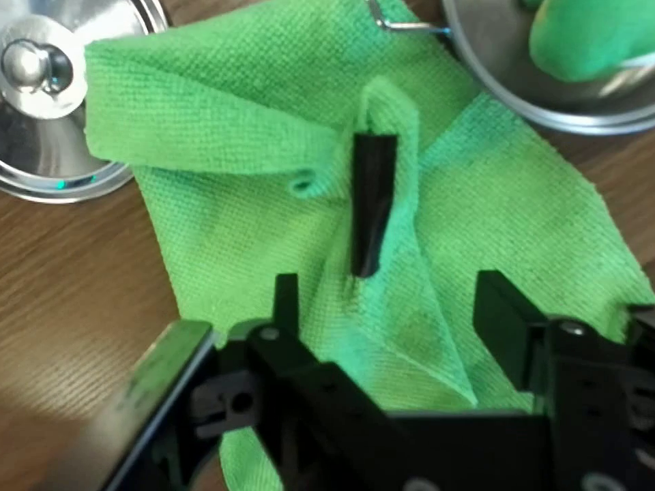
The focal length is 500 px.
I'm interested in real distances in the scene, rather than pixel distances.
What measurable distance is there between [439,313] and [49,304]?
0.529 feet

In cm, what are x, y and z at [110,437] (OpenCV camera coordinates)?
(-3.8, 3.3, 8.6)

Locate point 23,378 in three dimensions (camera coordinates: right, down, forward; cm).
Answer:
(-13.6, 6.0, 21.9)

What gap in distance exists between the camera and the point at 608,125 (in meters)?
0.17

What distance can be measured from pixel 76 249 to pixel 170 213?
0.05 m

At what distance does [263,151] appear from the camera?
157 mm

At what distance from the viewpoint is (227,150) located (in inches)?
6.09

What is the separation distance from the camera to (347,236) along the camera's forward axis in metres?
0.17

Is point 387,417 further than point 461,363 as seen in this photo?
No

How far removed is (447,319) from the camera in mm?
193

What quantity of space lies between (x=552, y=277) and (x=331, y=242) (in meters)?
0.08

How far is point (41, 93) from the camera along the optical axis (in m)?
0.18

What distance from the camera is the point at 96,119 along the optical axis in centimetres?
15.7

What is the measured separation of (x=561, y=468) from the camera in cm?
7.4

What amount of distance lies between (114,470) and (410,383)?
5.27 inches

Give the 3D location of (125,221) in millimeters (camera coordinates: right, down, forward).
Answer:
(-82, -10, 200)

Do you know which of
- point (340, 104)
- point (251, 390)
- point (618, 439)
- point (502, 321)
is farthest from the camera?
point (340, 104)

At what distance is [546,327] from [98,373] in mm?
184

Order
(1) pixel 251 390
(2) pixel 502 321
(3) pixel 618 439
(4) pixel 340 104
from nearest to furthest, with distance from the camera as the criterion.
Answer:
(3) pixel 618 439
(1) pixel 251 390
(2) pixel 502 321
(4) pixel 340 104

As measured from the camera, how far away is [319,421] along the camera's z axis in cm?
8.5

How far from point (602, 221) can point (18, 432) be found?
26.1 centimetres

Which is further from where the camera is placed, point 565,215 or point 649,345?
point 565,215
